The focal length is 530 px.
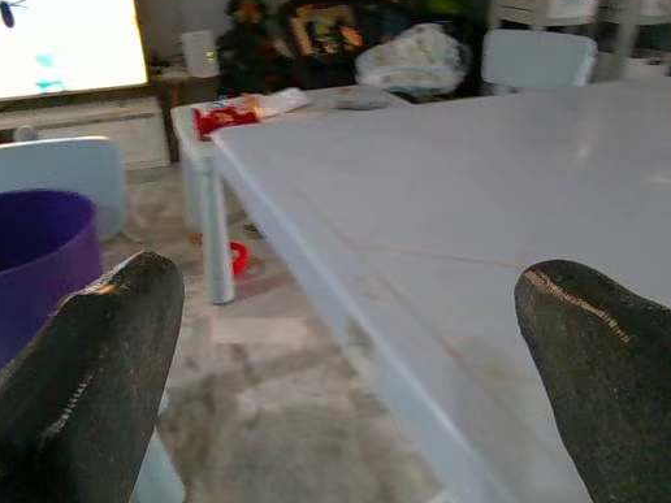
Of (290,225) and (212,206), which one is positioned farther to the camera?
(212,206)

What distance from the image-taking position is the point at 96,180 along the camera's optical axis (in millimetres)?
940

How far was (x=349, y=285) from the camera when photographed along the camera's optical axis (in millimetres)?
339

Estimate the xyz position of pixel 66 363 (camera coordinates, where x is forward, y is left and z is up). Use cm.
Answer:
(6.2, 3.2, -1.3)

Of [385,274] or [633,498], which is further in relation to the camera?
[385,274]

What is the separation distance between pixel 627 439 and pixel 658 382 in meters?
0.011

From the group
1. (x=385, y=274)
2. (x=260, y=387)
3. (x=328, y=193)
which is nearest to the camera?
(x=385, y=274)

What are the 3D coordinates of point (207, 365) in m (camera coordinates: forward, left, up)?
(1.303, 0.322, -0.284)

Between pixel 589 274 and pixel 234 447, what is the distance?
111.6 centimetres

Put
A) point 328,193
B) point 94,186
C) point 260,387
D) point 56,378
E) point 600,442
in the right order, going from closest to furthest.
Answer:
point 56,378 → point 600,442 → point 328,193 → point 94,186 → point 260,387

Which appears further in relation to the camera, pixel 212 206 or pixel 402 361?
pixel 212 206

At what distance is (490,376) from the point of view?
0.270 m

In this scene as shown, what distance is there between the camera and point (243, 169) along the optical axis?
51.5 cm

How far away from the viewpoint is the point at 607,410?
7.8 centimetres

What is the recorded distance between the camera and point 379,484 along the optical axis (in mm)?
1033

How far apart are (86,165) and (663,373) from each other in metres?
1.006

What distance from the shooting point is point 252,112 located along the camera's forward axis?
1393 mm

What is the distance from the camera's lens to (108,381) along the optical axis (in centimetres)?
6.5

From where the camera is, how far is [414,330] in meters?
0.300

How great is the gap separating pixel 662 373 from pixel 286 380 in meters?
1.240

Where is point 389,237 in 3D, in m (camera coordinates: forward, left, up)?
(0.395, -0.039, 0.011)

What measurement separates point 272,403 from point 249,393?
65mm

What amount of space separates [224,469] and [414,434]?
899 millimetres
